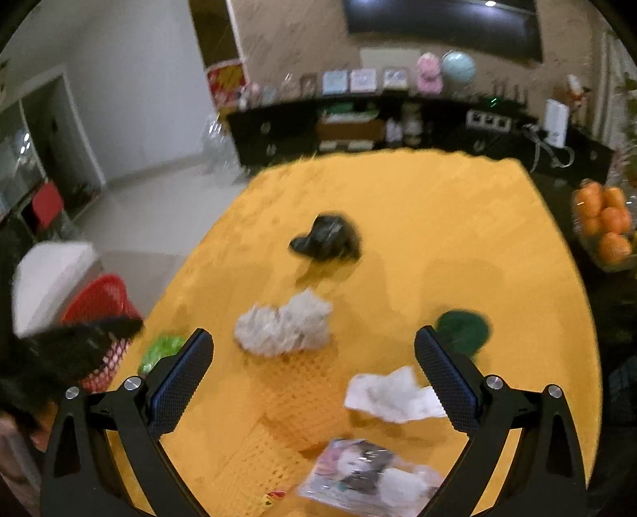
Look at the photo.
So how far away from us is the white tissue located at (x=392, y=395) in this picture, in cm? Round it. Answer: 15 cm
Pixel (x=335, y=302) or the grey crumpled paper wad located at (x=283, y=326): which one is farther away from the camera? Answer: pixel (x=335, y=302)
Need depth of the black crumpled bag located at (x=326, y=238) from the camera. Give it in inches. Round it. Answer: 10 in
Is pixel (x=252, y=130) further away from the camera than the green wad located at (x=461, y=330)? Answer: yes
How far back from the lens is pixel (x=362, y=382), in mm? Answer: 170 mm
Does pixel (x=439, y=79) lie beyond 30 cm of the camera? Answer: yes
